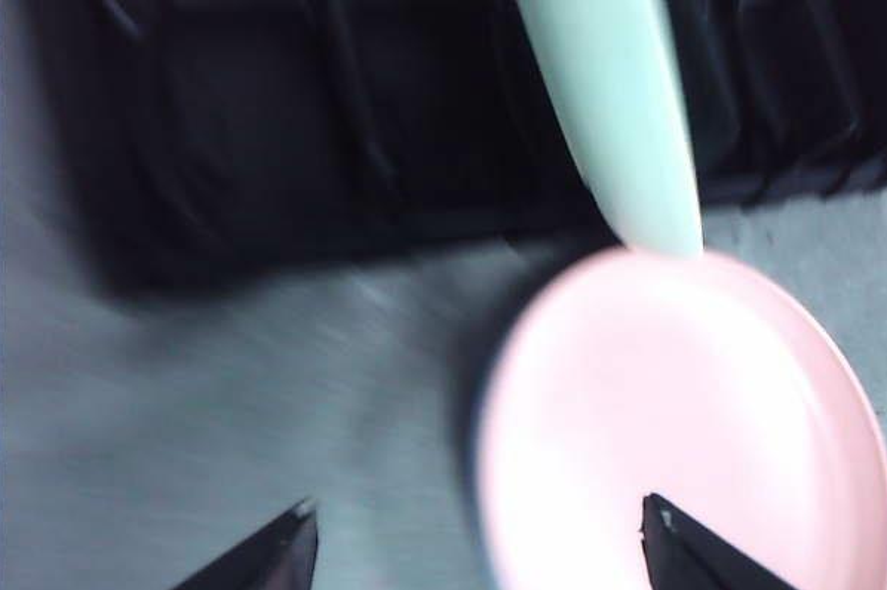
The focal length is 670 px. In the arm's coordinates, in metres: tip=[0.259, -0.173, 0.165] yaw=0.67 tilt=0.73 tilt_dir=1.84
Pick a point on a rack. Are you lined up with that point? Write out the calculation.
Rack: pixel (291, 134)
Where the gripper would land, going straight down: (358, 544)
Gap right in the image: about -0.039 m
Gap up in the image: about 0.158 m
Image right, in the arm's axes = (cos(yaw), sin(yaw)) = (cos(0.67), sin(0.67)) = (0.784, 0.621)
Image up, in the arm's axes = (-sin(yaw), cos(yaw)) = (-0.621, 0.784)
Move = gap right * image right + gap up * image up = -0.039 * (0.784, 0.621) + 0.158 * (-0.621, 0.784) = (-0.129, 0.100) m
Goal = tip + move = (0.259, -0.173) + (-0.129, 0.100) = (0.130, -0.073) m
Length of the move = sqrt((-0.129)^2 + 0.100^2) = 0.163 m
Lined up (within 0.02 m)? 0.163 >= 0.02, so no
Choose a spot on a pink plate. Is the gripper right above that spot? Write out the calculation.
Pink plate: pixel (693, 473)
Where the gripper would land, going straight down: (358, 544)
Gap right in the image: about 0.149 m
Gap up in the image: about 0.032 m
Image right, in the arm's axes = (cos(yaw), sin(yaw)) = (cos(0.67), sin(0.67)) = (0.784, 0.621)
Image up, in the arm's axes = (-sin(yaw), cos(yaw)) = (-0.621, 0.784)
Move = gap right * image right + gap up * image up = 0.149 * (0.784, 0.621) + 0.032 * (-0.621, 0.784) = (0.097, 0.118) m
Goal = tip + move = (0.259, -0.173) + (0.097, 0.118) = (0.356, -0.055) m
Length of the move = sqrt(0.097^2 + 0.118^2) = 0.153 m
Lined up (within 0.02 m)? 0.153 >= 0.02, so no
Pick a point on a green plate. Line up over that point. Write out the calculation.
Green plate: pixel (620, 104)
Where the gripper would land, going straight down: (358, 544)
Gap right in the image: about 0.038 m
Gap up in the image: about 0.103 m
Image right, in the arm's axes = (cos(yaw), sin(yaw)) = (cos(0.67), sin(0.67)) = (0.784, 0.621)
Image up, in the arm's axes = (-sin(yaw), cos(yaw)) = (-0.621, 0.784)
Move = gap right * image right + gap up * image up = 0.038 * (0.784, 0.621) + 0.103 * (-0.621, 0.784) = (-0.034, 0.104) m
Goal = tip + move = (0.259, -0.173) + (-0.034, 0.104) = (0.225, -0.069) m
Length of the move = sqrt((-0.034)^2 + 0.104^2) = 0.109 m
Lined up before the move (within 0.02 m)? 0.109 >= 0.02, so no
